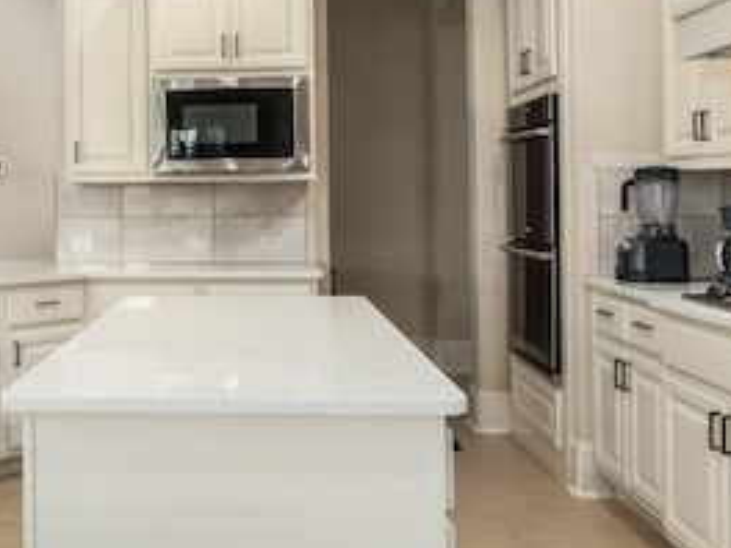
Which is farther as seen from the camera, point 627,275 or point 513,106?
point 513,106

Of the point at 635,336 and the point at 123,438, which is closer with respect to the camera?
the point at 123,438

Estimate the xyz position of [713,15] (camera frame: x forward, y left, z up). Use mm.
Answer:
(2706, -954, 738)

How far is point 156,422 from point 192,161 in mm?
2651

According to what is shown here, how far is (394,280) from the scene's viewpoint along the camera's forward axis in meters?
6.25

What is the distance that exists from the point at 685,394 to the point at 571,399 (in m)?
0.99

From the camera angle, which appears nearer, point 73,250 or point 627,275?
point 627,275

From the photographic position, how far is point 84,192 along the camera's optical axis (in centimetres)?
441

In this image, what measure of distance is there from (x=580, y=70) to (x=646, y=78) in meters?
0.26

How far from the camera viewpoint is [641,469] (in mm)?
3271

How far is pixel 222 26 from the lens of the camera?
4021 mm

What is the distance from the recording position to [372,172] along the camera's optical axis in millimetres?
6166

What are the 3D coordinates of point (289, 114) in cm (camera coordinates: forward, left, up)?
(405, 35, 73)

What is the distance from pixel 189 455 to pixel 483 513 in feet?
7.40

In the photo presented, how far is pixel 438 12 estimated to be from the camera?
6.04 meters

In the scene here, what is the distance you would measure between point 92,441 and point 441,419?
23.2 inches

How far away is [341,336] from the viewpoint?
2100mm

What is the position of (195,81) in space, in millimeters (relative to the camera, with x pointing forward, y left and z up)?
(3998, 783, 885)

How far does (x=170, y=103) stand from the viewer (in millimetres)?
3973

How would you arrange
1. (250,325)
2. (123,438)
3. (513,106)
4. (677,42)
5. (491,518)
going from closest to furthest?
(123,438) → (250,325) → (677,42) → (491,518) → (513,106)

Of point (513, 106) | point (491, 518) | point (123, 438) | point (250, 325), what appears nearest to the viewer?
point (123, 438)

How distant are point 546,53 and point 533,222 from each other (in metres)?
0.72

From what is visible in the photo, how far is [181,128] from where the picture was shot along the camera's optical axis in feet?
13.1
